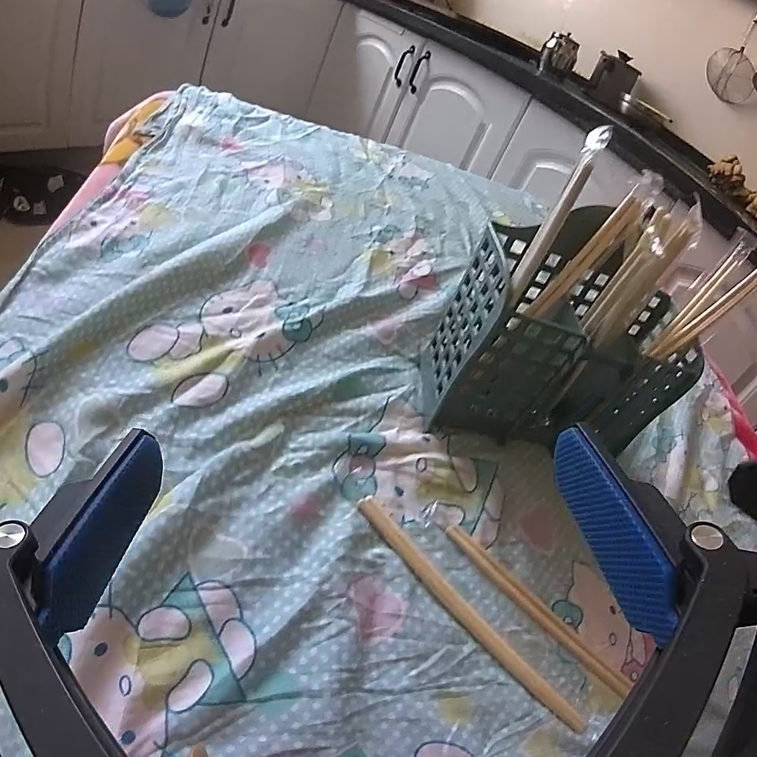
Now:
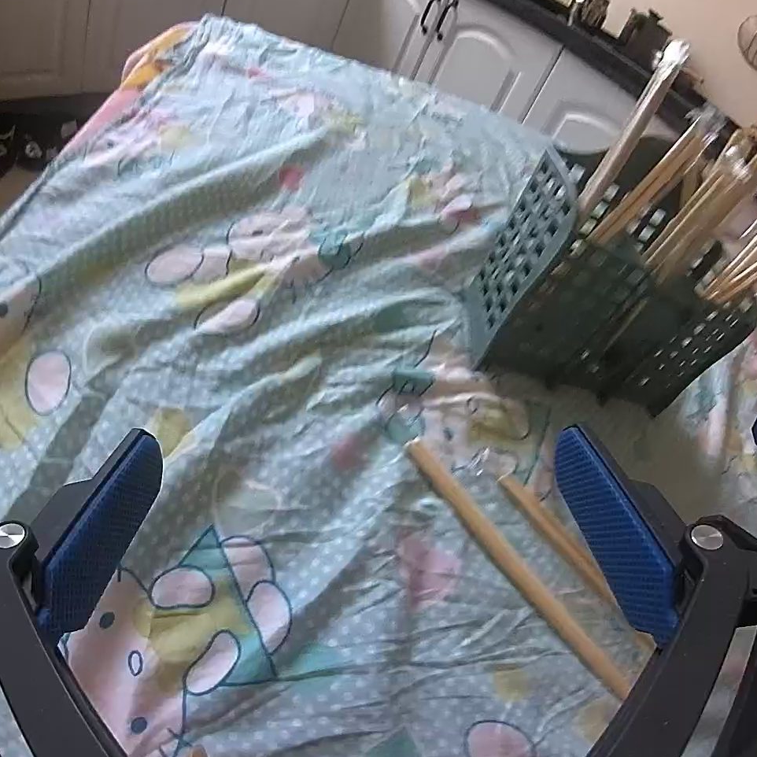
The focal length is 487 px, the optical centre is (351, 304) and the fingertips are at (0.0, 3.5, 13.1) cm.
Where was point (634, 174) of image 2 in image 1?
[572, 243]
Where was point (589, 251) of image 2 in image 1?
[524, 324]
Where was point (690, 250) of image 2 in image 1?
[624, 315]
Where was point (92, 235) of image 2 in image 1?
[79, 315]
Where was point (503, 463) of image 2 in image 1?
[450, 516]
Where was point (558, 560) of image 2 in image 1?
[503, 601]
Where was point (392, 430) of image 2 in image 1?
[346, 489]
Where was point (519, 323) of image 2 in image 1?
[465, 389]
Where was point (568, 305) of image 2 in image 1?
[509, 371]
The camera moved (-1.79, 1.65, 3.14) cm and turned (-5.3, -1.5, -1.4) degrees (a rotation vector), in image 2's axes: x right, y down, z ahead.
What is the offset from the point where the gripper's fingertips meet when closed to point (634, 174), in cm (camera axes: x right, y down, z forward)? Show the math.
Match in image 1: (572, 243)
Lens distortion: too large to triangulate
Depth by eye ≈ 26.2 cm
Right of the camera ≈ 17.9 cm
Down from the camera ≈ -8.2 cm
From the fingertips = (right, down, depth) - fingertips = (17.9, -8.2, 26.2) - (0.0, 3.5, 13.1) = (17.9, -11.7, 13.1) cm
Would closing now pinch that exact spot? no
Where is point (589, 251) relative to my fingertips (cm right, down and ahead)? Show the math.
Match in image 1: (524, 324)
Lens distortion: too large to triangulate
Depth by eye ≈ 22.3 cm
Right of the camera ≈ 12.0 cm
Down from the camera ≈ -2.7 cm
From the fingertips = (right, down, depth) - fingertips = (12.0, -2.7, 22.3) - (0.0, 3.5, 13.1) = (12.0, -6.2, 9.2) cm
Would closing now pinch that exact spot? no
